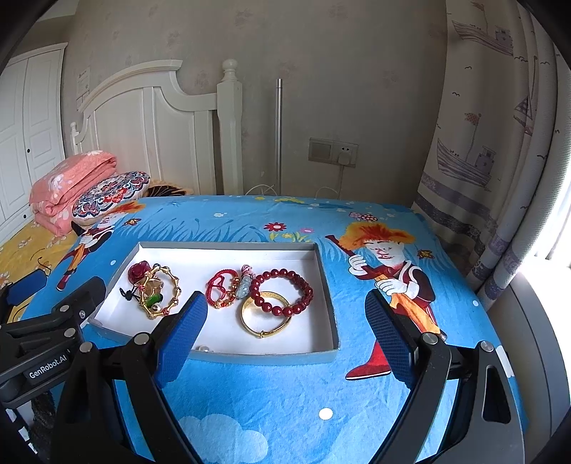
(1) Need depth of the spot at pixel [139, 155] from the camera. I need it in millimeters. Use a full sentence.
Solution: Relative to the camera, the spot at pixel [139, 155] sits at a depth of 892 mm.
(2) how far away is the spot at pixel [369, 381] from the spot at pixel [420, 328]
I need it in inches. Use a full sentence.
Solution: Going straight from the spot at pixel [420, 328] to the spot at pixel [369, 381] covers 4.0 in.
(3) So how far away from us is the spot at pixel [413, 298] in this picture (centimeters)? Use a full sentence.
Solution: The camera is separated from the spot at pixel [413, 298] by 26.9 cm.
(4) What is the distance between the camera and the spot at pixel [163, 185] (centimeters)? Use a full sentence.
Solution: The z-distance from the camera to the spot at pixel [163, 185] is 87.1 cm.
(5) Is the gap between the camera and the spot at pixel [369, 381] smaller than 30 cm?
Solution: Yes
